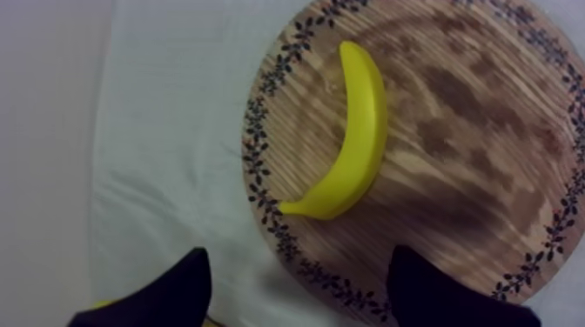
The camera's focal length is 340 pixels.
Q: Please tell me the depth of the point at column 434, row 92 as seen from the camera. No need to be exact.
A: 26 centimetres
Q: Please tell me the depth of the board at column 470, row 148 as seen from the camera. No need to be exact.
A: 26 centimetres
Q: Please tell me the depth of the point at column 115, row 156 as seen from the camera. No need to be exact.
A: 44 centimetres
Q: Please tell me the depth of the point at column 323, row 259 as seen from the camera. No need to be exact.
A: 31 centimetres
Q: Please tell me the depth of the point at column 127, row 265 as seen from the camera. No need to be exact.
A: 46 centimetres
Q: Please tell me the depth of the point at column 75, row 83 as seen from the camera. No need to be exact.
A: 36 centimetres
